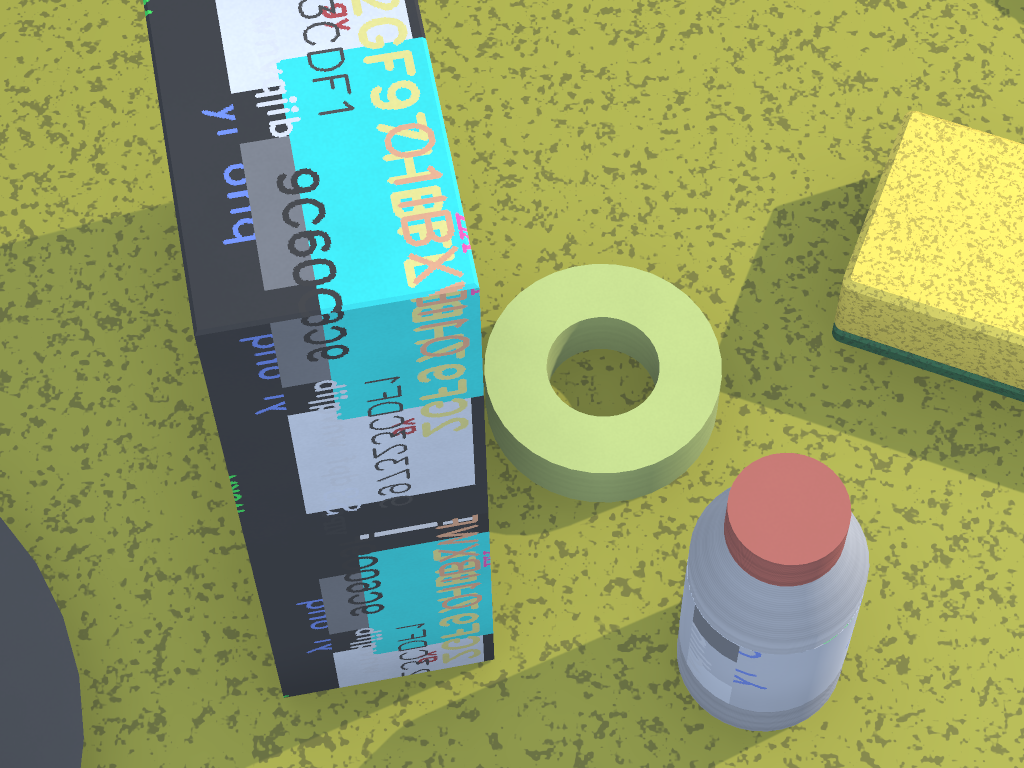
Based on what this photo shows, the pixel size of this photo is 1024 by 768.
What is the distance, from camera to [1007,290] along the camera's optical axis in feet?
2.344

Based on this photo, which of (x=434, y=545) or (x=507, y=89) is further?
(x=507, y=89)

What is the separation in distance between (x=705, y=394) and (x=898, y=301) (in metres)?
0.060

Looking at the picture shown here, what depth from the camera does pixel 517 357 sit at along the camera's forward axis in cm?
72.2

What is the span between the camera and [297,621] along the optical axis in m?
0.650

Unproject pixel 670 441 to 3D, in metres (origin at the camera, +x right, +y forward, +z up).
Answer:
(0.044, 0.709, -0.016)

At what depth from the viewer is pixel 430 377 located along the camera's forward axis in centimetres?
54.8

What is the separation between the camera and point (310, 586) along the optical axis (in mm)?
632

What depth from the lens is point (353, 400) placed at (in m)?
0.550

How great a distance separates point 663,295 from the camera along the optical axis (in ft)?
2.398

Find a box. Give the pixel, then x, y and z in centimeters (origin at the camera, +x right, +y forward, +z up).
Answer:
(334, 326), at (-3.6, 52.1, 1.2)

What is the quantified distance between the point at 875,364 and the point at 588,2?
153 millimetres

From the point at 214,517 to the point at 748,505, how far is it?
0.175 meters

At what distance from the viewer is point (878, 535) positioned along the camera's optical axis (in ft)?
2.350

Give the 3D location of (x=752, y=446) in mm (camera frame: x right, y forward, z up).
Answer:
(69, 729, -18)

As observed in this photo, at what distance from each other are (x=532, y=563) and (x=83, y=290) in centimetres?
16.0

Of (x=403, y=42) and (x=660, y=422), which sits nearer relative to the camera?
(x=403, y=42)

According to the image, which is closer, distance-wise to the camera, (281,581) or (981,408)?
(281,581)
